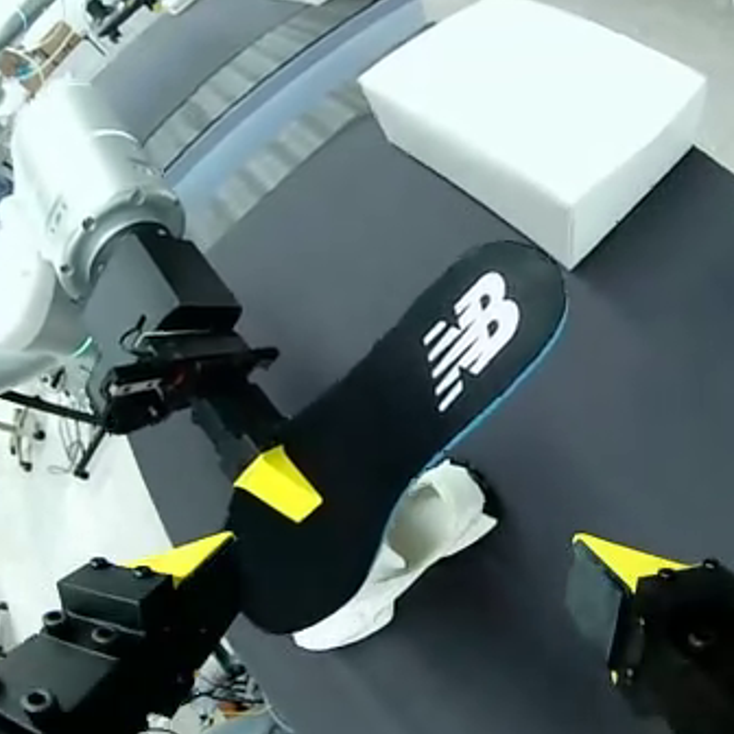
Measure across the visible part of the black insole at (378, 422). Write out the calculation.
True span: about 5.8 cm
Edge pixels: (334, 387), (431, 464)
Span in pixels = sqrt((431 - 334)^2 + (464 - 387)^2) = 124 px
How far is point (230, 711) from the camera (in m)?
0.924
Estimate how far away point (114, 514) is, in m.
1.645
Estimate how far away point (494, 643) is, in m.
0.442
